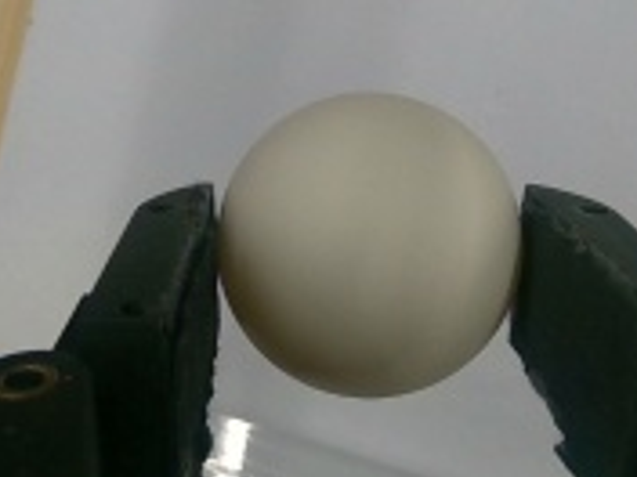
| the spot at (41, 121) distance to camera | 416 millimeters |
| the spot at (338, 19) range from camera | 366 millimeters |
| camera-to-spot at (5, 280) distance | 422 millimeters |
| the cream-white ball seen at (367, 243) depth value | 85 millimeters |
